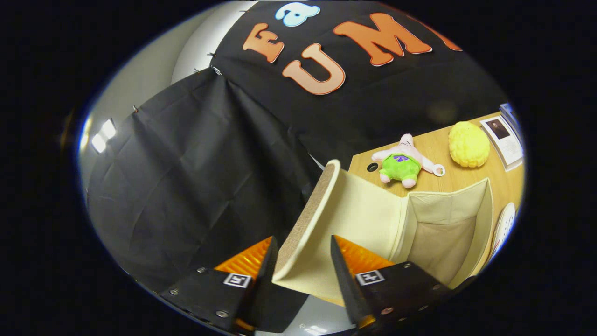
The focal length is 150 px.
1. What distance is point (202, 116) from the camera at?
702 mm.
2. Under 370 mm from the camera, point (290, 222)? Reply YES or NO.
NO.
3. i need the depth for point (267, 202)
789 mm.
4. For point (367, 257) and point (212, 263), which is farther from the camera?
Point (212, 263).
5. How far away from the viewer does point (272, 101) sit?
860 mm.
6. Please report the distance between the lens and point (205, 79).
727 mm.
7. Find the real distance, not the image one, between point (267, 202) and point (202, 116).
701 mm.
